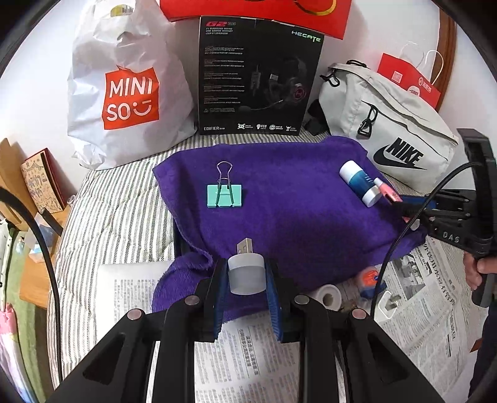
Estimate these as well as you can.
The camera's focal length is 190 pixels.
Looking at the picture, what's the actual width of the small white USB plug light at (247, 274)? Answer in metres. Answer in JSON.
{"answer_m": 0.022}
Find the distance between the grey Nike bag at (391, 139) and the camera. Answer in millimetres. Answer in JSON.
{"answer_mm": 270}
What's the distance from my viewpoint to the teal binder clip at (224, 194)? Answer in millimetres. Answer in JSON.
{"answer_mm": 227}
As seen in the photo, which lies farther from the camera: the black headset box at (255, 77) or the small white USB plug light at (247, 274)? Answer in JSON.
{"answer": "black headset box"}
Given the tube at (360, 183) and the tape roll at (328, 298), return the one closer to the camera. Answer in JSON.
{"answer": "tape roll"}
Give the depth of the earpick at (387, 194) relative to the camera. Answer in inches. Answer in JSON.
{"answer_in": 7.7}
